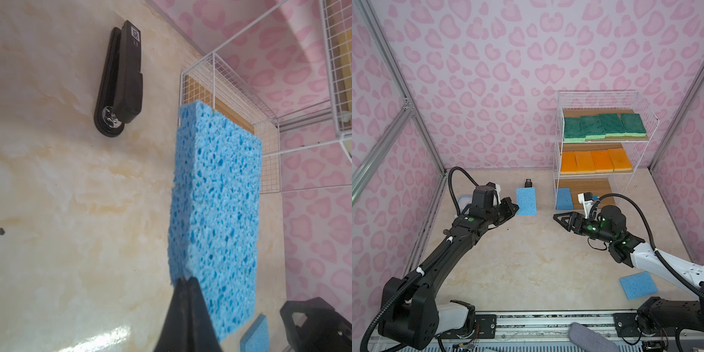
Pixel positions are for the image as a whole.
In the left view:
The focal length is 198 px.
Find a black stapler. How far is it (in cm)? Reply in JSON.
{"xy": [122, 79], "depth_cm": 24.4}
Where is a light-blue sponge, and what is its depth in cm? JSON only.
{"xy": [216, 198], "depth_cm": 10.8}
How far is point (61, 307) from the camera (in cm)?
21.7
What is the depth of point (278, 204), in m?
0.705
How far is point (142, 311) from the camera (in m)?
0.285
